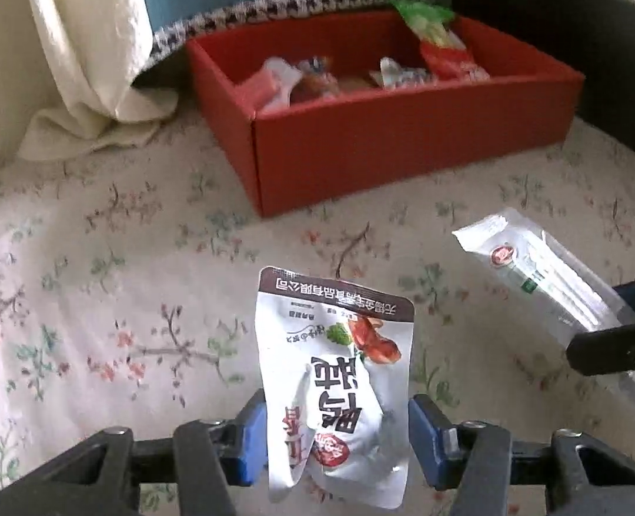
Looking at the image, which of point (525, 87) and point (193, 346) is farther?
point (525, 87)

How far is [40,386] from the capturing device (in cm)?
19.2

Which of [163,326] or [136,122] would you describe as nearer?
[163,326]

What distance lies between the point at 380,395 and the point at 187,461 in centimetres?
8.2

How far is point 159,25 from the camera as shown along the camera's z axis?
1.010ft

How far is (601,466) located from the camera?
71 millimetres

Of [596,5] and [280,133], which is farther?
[596,5]

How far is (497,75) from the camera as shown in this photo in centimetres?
38.5

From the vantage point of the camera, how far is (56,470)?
0.071 m

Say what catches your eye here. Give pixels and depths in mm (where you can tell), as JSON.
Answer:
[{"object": "red box", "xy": [397, 139], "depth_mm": 262}, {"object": "brown top band", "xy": [335, 292]}]

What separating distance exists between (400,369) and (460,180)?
187 millimetres

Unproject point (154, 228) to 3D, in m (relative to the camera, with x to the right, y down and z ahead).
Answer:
(-0.103, -0.020, 0.265)

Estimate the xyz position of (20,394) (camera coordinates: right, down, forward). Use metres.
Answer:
(-0.162, 0.068, 0.188)

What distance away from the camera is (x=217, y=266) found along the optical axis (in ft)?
0.801

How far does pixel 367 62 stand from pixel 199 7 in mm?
169

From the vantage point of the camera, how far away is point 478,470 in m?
0.076

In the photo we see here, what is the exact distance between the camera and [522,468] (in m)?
0.084

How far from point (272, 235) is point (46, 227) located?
16.5 cm
